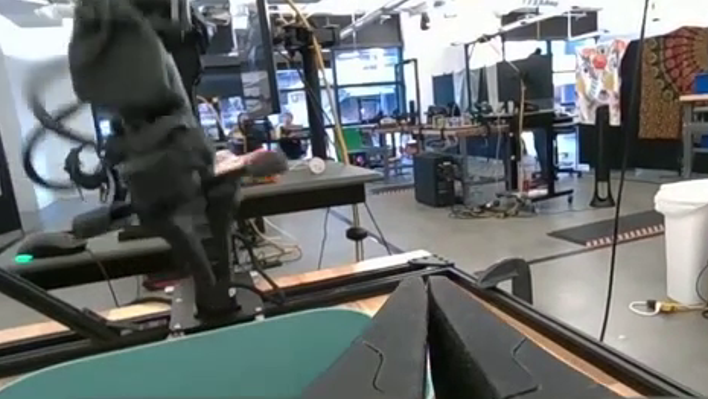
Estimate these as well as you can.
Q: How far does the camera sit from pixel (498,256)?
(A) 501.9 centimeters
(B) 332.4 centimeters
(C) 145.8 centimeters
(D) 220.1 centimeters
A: B
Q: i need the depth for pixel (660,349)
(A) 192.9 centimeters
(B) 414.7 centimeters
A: A
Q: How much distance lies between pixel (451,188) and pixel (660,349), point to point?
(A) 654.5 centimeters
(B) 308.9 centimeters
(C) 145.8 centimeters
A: B
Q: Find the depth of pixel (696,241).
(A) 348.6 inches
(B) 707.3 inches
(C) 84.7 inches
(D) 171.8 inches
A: C
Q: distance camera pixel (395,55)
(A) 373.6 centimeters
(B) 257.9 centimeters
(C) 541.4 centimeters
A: C
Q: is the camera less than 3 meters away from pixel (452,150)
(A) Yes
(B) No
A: B
